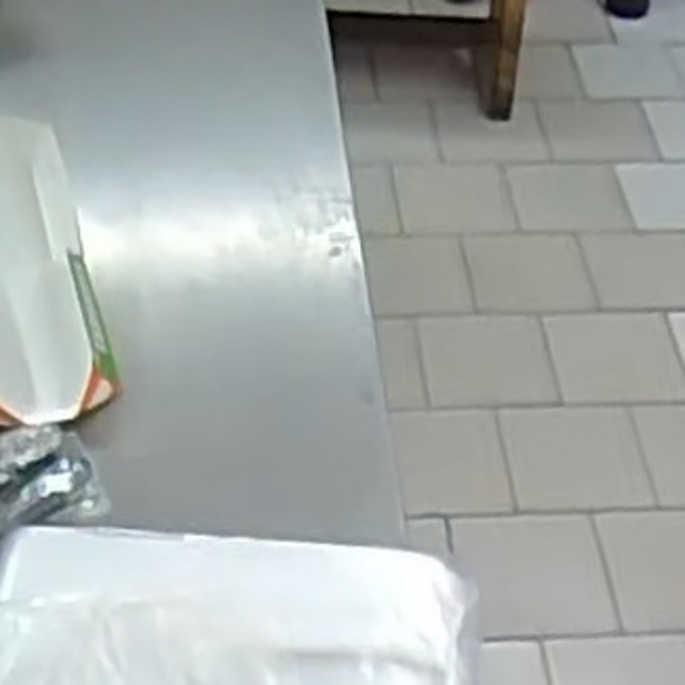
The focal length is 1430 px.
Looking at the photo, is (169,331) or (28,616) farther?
(169,331)

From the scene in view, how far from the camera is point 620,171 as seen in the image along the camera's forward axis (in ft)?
8.634

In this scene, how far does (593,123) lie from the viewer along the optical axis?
273.7cm

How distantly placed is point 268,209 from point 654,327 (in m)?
1.333

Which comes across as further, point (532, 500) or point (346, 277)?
point (532, 500)

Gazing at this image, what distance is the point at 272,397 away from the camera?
0.992 metres

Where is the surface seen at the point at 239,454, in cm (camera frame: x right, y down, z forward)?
(-7.0, 7.5, 97.2)

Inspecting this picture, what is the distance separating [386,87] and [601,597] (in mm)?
1171

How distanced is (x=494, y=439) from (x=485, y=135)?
722 millimetres

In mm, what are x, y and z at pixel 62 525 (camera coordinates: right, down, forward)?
(-166, 109, 856)

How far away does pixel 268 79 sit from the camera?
1.439 m

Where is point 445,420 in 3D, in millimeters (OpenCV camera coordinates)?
(155, 116, 2160)

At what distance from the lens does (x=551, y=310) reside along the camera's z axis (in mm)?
2363

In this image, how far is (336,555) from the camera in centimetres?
85.0

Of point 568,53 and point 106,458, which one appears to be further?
point 568,53

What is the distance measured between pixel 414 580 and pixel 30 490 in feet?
0.766

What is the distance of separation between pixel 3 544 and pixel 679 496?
1402 mm

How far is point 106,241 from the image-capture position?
1067mm

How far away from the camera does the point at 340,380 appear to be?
1015 millimetres

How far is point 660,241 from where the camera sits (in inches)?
98.55

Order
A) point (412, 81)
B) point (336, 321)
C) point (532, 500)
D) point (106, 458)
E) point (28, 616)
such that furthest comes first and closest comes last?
point (412, 81) > point (532, 500) > point (336, 321) > point (106, 458) > point (28, 616)

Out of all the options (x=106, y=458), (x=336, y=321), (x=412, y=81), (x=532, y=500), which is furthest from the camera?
(x=412, y=81)

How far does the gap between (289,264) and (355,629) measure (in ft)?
1.204
